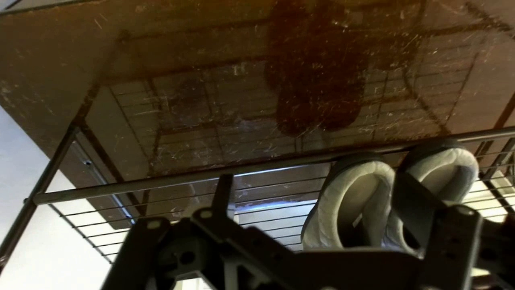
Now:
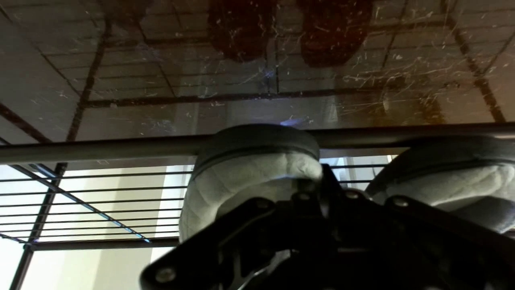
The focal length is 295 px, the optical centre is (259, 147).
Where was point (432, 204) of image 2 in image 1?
[428, 171]
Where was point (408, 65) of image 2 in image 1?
[396, 118]
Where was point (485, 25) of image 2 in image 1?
[435, 92]
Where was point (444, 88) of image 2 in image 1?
[422, 132]
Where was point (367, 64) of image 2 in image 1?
[372, 120]
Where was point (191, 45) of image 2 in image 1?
[267, 117]
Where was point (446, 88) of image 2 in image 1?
[422, 131]
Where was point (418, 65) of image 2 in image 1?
[403, 118]
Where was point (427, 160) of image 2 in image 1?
[421, 152]
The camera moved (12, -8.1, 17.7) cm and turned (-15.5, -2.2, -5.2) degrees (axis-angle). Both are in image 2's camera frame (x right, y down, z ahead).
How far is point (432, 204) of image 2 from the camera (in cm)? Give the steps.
In image 1: (428, 171)
Lens distortion: small
With the camera's turn undone = (428, 171) rotated by (15.5, 2.2, 5.2) degrees = (446, 107)
Disparity in y = 107 - 204 = -97 px
Pixels from centre = 107 - 147 = -40 px
Depth = (focal length * move down - pixels from centre * move ahead) / disparity = (295 * (-8.1) - (-40) * 17.7) / (-97) = (-2389.5 - (-708)) / (-97) = -1681.5 / (-97) = 17.3 cm
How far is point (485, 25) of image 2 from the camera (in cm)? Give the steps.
In image 1: (435, 92)
Lens distortion: small
With the camera's turn undone = (435, 92) rotated by (15.5, 2.2, 5.2) degrees = (476, 20)
Disparity in x = 476 - 485 = -9 px, too small to triangulate
Estimated depth ≈ 30.3 cm
